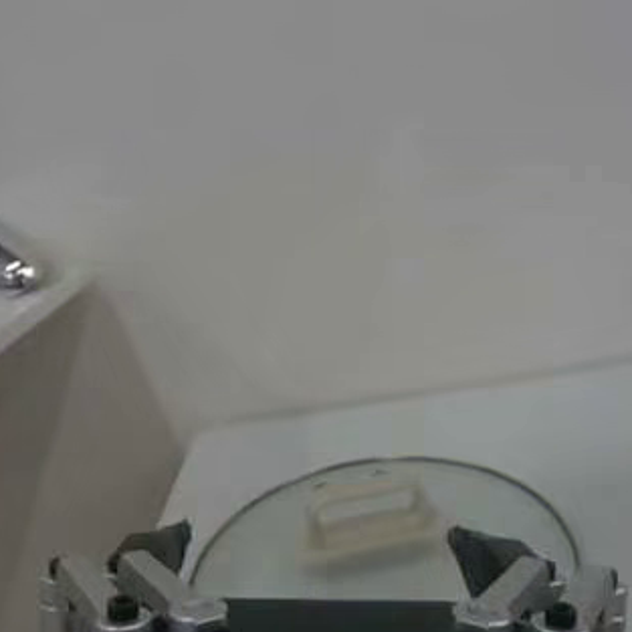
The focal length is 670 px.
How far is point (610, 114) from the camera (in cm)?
61.3
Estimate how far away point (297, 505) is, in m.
0.57
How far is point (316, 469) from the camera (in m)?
0.63
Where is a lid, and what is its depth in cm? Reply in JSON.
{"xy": [342, 536], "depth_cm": 46.1}
